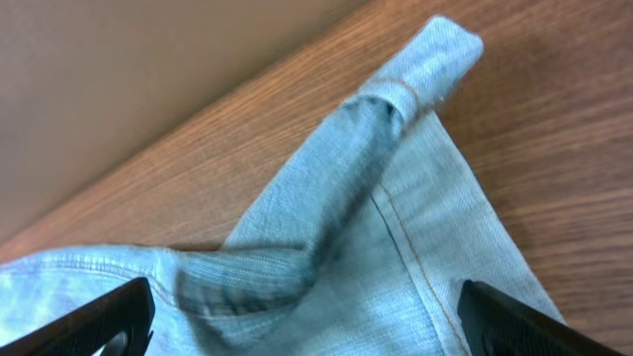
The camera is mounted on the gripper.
Would you say the denim at 368,230 is less than 80 mm from the gripper's fingertips? Write 1 for yes and 0 for no.
1
